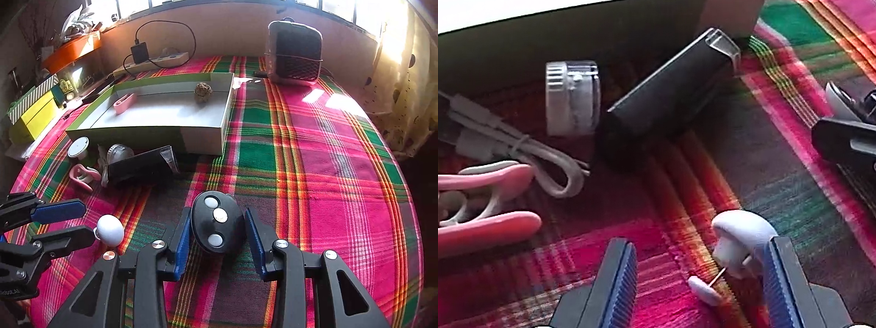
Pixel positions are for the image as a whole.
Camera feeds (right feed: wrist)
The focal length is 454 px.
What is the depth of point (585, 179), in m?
0.156
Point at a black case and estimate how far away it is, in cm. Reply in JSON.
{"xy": [669, 96], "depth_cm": 15.5}
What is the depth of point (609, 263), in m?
0.103
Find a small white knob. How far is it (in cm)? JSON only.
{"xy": [741, 233], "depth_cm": 13.0}
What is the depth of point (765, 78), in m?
0.213
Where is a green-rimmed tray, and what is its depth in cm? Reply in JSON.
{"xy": [523, 37], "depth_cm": 15.5}
